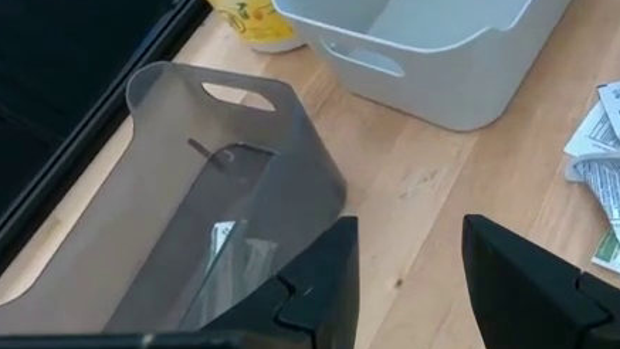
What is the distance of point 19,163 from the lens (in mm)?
1792

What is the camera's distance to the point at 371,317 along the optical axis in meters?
0.24

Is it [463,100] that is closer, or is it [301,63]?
[463,100]

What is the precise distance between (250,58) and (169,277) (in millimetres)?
183

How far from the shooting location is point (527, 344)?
0.234ft

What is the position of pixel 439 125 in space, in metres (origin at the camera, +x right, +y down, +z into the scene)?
(0.078, -0.029, 0.267)

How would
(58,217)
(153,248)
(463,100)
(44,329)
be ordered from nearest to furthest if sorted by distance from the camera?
(463,100) < (44,329) < (153,248) < (58,217)

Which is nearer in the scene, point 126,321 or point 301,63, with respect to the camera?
point 126,321

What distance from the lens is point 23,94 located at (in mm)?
1756

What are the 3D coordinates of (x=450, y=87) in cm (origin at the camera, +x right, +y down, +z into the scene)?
(7.0, -4.4, 22.1)

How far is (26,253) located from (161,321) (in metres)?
0.17

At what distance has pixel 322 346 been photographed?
0.213 feet

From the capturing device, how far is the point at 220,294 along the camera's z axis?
205 mm

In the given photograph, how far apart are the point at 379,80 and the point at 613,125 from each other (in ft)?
0.41

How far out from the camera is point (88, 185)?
402 millimetres

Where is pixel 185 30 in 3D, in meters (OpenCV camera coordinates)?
(-0.117, -0.137, 0.444)

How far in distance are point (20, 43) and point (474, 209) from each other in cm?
190.7

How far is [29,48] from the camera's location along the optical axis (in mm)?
1738

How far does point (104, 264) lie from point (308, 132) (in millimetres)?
169

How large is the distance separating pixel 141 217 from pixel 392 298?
178 millimetres

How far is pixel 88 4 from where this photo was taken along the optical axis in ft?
6.13

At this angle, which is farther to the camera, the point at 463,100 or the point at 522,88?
the point at 522,88

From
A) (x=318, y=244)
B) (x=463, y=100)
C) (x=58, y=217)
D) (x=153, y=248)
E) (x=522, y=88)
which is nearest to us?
(x=318, y=244)
